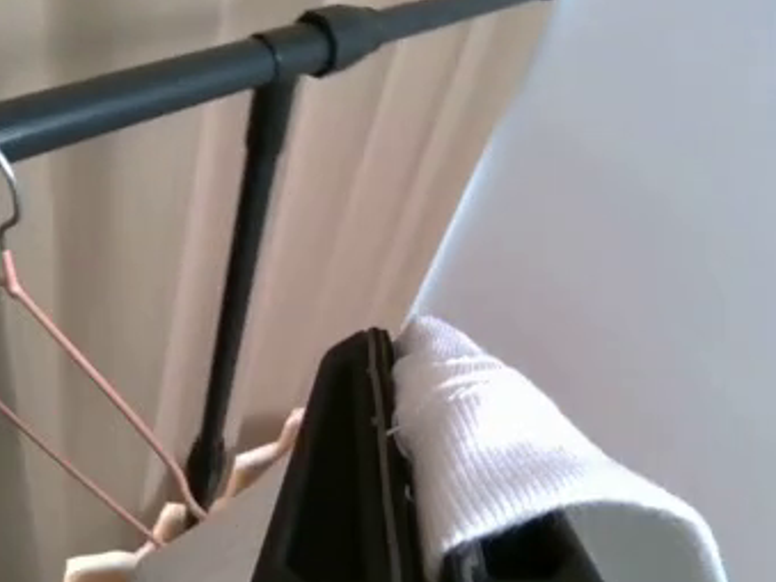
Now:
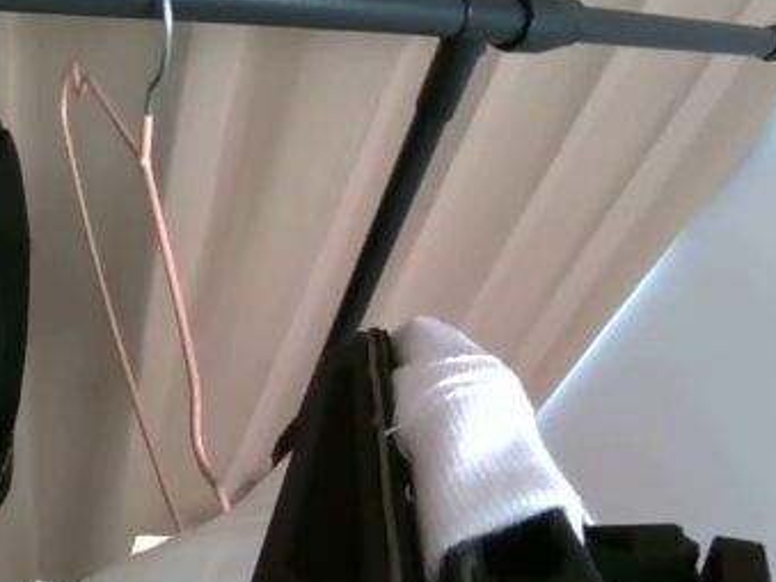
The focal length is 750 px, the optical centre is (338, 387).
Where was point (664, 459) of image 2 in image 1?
[536, 325]
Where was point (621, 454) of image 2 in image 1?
[498, 331]
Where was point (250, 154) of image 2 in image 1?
[80, 182]
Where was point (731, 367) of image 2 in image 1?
[574, 229]
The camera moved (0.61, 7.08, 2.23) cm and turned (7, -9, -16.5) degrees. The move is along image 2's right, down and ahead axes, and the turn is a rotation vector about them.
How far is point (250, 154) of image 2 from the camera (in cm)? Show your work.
In image 1: (80, 182)
Lens distortion: small
With the camera's turn undone = (80, 182) rotated by (-7, 9, 16.5) degrees = (261, 238)
Shift in y = 238 - 154 = 84 px
Pixels from centre = 238 - 387 = -149 px
Depth = (focal length × move down - pixels from centre × move ahead) / shift = (750 × 7.08 - (-149) × 2.23) / 84 = (5310 - (-332.27)) / 84 = 5642.27 / 84 = 67.2 cm
